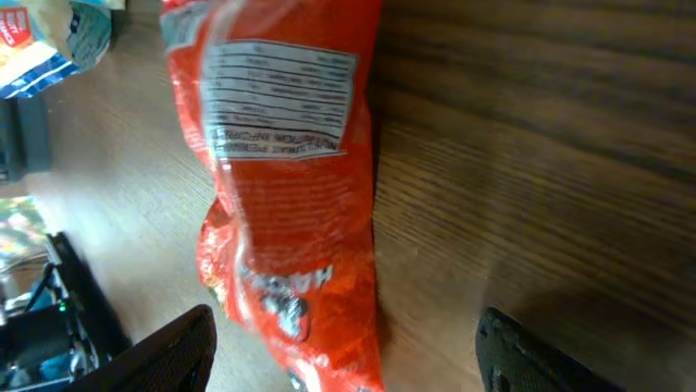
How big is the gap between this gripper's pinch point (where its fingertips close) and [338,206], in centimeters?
3.2

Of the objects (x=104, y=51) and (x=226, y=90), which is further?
(x=104, y=51)

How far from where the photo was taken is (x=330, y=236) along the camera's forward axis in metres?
0.101

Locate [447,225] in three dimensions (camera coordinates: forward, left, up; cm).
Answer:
(10.6, -3.1, -0.9)

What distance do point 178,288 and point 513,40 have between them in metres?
0.259

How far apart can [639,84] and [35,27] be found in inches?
11.49

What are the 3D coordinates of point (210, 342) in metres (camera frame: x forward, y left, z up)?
(0.092, 0.035, -0.039)

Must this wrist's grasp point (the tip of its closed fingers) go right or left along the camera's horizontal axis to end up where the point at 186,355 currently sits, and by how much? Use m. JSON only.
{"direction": "left", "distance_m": 0.035}

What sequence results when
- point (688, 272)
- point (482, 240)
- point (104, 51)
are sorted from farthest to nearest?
point (104, 51) → point (482, 240) → point (688, 272)

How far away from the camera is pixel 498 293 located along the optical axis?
0.324ft

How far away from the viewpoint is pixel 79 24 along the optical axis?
239 millimetres

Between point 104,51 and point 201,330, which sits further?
point 104,51

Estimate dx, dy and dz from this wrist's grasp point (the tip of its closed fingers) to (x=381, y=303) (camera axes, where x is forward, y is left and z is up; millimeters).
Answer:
(33, -13, -4)

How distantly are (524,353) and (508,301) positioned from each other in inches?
1.12

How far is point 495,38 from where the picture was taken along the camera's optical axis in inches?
3.54

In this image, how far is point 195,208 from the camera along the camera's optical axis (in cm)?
21.9

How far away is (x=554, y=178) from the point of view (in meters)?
0.086

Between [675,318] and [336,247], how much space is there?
3.10 inches

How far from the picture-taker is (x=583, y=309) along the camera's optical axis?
0.085m

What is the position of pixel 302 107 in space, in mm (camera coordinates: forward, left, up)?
(87, 10, 22)

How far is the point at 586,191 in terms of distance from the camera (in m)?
0.081

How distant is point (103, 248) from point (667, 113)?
46.7 cm

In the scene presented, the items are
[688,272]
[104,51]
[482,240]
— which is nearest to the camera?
[688,272]

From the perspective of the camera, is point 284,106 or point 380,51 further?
point 380,51

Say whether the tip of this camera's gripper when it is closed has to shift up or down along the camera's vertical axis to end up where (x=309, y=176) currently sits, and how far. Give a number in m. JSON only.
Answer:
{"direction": "up", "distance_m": 0.040}

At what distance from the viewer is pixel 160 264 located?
10.82 inches
